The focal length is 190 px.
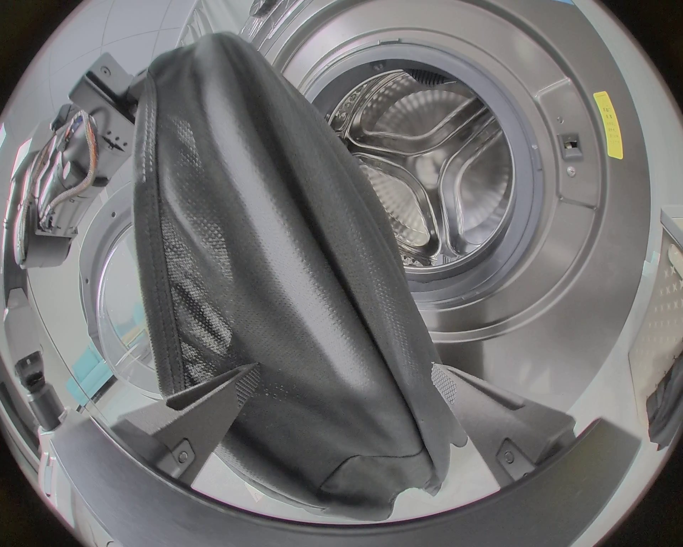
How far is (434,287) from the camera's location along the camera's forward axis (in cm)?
23.7

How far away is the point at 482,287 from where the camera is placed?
17.5 cm

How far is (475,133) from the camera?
27.4cm

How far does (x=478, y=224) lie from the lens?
1.263ft

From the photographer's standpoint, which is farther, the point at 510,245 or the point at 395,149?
the point at 395,149

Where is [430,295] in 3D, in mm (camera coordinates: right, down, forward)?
(118, 29, 232)

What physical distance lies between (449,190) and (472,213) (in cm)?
8.2

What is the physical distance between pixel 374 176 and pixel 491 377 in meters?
0.529

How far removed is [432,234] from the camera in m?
0.475

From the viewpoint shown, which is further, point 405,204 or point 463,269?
point 405,204

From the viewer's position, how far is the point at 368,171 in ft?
1.567

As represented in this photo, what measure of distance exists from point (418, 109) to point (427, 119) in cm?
3.7

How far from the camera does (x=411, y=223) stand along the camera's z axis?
48.5 cm

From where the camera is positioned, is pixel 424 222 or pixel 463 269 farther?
pixel 424 222

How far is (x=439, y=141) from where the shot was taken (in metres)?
0.321

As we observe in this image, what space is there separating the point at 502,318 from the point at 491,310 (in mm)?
20

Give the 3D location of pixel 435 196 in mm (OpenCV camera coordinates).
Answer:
(228, -186, 399)

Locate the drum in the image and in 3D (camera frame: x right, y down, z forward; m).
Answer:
(427, 178), at (0.202, -0.225, 0.384)
